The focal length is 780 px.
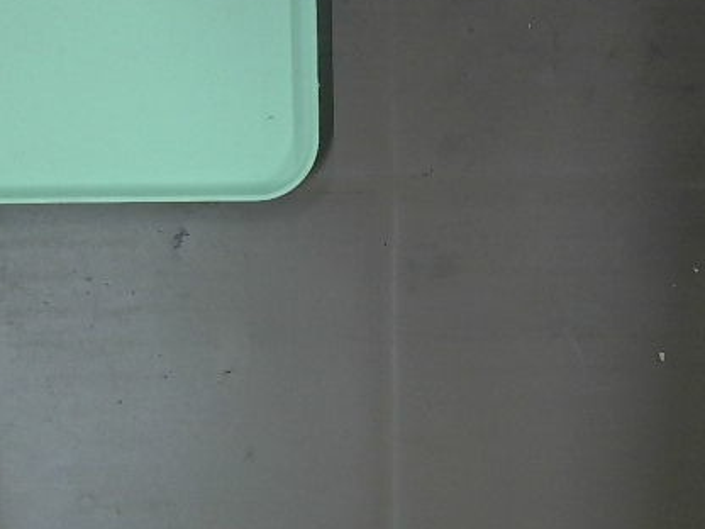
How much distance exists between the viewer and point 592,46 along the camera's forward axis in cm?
42.9

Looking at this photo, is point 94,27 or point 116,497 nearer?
point 94,27

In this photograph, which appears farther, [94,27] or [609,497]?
[609,497]

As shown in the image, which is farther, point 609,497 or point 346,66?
point 609,497

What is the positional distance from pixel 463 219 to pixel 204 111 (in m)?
0.155

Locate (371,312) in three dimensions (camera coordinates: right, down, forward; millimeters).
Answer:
(11, 28, 450)

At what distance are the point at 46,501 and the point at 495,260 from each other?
0.304m

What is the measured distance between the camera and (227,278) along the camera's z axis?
44.9cm

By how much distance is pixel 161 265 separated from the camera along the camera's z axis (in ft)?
1.470

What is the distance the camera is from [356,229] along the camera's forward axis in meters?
0.444

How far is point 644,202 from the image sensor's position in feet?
1.443

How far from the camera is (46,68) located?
43.3cm

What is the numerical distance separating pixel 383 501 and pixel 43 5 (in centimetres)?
33.8

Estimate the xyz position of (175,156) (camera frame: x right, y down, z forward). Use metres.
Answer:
(-0.098, -0.059, 0.439)

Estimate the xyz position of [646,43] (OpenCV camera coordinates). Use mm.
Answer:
(159, -120, 429)

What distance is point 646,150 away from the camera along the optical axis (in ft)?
1.431

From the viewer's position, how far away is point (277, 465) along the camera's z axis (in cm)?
46.3

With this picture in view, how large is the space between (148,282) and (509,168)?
21.4 cm

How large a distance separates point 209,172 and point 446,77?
0.140 m

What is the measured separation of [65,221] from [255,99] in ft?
0.418

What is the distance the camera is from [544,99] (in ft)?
1.422
